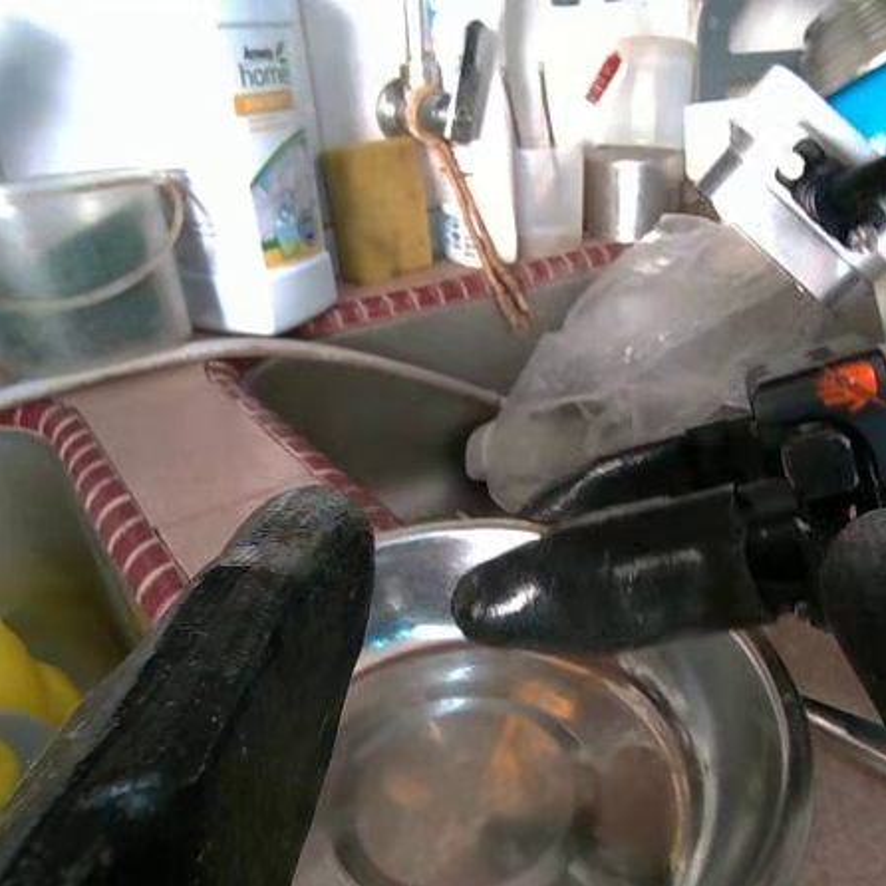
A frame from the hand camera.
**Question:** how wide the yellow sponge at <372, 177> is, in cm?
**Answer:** 6.8 cm

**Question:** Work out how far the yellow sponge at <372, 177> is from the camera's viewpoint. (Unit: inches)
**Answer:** 21.4 in

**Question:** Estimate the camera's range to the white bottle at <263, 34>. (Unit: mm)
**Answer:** 420 mm

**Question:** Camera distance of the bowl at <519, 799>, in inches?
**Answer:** 7.2 in

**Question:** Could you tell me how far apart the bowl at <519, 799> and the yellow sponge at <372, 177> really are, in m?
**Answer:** 0.469 m

